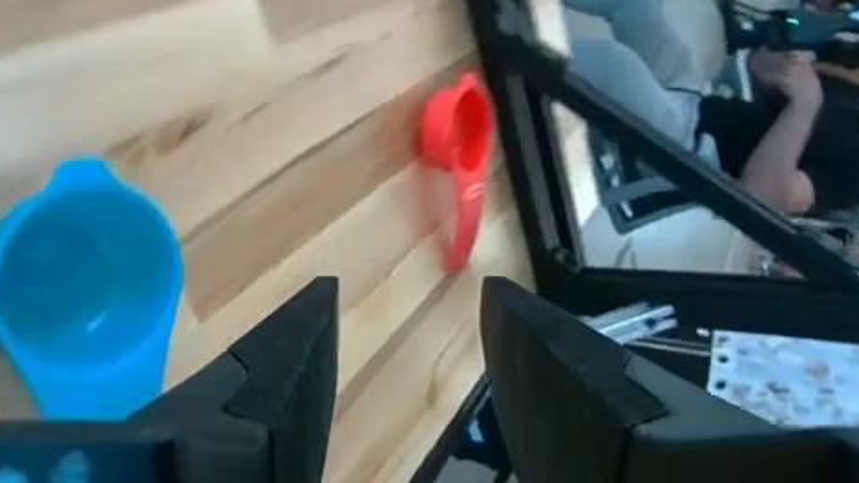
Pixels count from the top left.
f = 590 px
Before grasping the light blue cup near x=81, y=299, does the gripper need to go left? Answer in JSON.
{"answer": true}
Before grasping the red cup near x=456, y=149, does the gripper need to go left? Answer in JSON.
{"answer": false}
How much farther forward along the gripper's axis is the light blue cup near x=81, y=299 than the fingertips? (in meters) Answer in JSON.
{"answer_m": 0.096}
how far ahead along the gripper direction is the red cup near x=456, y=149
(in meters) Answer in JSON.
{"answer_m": 0.292}
